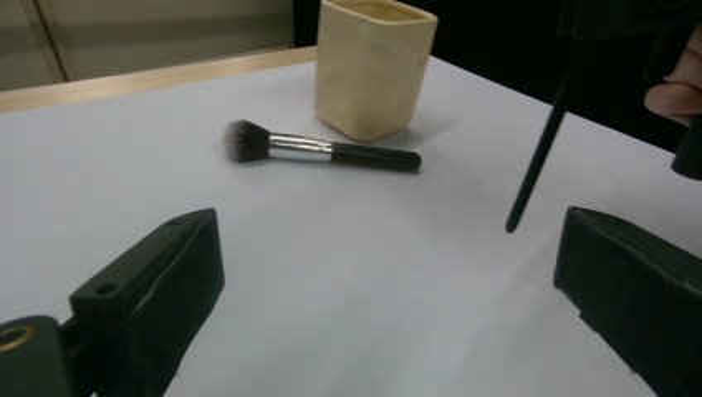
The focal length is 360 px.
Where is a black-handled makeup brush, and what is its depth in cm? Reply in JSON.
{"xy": [254, 144], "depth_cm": 28.4}
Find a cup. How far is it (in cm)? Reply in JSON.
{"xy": [376, 32], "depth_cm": 27.0}
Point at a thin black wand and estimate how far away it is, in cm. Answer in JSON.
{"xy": [581, 53], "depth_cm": 13.9}
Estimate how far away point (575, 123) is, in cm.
44.7
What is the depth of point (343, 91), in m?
0.314
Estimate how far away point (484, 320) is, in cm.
20.8
